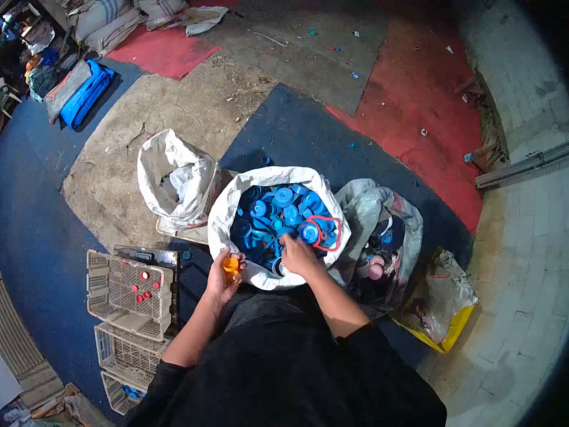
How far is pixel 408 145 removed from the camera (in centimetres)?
166.6

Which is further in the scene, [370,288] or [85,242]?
[85,242]

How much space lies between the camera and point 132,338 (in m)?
0.782

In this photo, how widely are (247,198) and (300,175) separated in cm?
16.8

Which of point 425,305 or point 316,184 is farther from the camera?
point 425,305

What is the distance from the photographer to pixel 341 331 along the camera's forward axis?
416mm

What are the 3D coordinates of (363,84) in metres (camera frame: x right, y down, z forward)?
(0.809, -1.231, 1.751)

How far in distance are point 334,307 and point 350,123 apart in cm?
152.1

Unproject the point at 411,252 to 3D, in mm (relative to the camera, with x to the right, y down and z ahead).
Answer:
(543, 159, 803)

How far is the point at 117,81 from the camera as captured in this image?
129.3cm

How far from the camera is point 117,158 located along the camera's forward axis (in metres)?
1.321

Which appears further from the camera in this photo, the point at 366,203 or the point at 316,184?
the point at 366,203

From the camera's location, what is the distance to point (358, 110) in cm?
165.3

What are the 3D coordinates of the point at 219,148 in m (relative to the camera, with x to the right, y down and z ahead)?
(-0.444, -0.457, 1.433)

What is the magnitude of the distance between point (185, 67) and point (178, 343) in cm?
202.7

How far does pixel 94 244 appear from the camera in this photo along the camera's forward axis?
124.6cm

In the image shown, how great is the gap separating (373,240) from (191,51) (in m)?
2.070

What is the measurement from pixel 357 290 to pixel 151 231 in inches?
52.38

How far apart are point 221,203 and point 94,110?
6.336 ft

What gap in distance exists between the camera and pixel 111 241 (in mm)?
1282

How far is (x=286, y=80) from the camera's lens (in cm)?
160.1

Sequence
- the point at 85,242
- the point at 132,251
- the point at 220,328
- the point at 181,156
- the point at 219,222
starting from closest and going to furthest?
the point at 220,328
the point at 219,222
the point at 181,156
the point at 132,251
the point at 85,242

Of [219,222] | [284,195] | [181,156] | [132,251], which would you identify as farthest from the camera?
[132,251]
